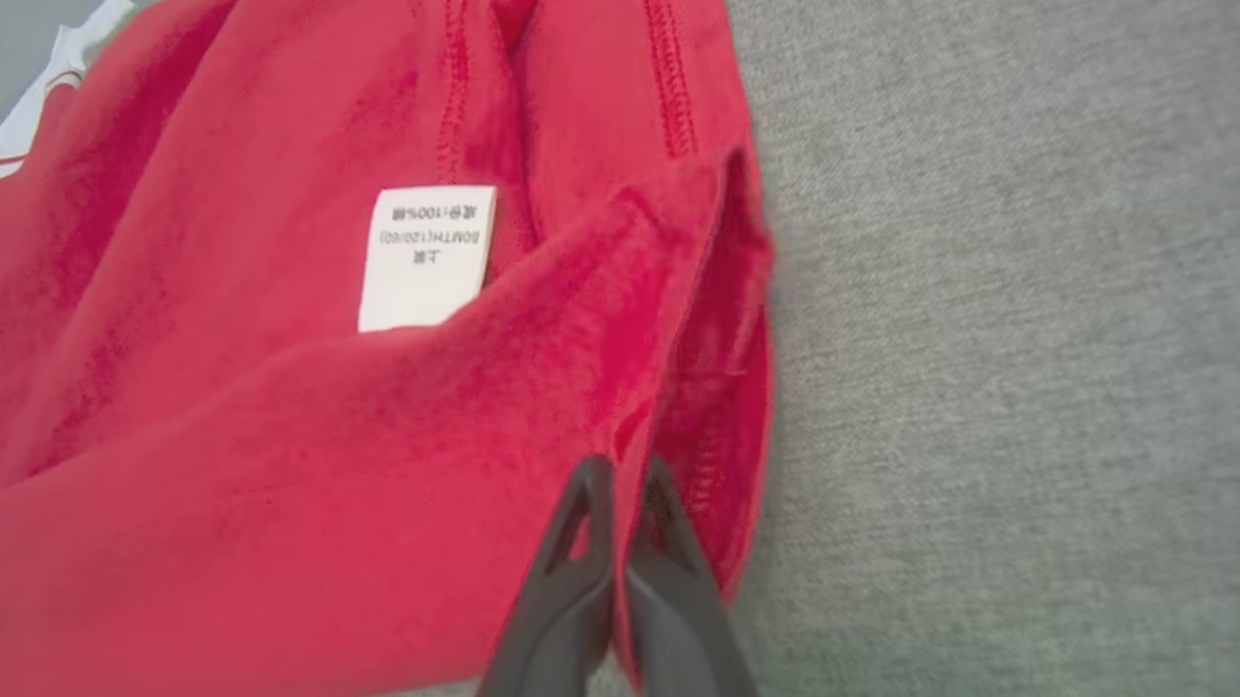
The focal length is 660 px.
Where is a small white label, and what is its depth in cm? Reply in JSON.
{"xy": [429, 258], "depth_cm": 12.8}
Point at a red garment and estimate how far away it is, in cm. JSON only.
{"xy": [194, 504], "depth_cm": 14.2}
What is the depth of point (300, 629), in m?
0.133
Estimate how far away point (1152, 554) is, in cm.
8.7
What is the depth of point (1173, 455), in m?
0.089
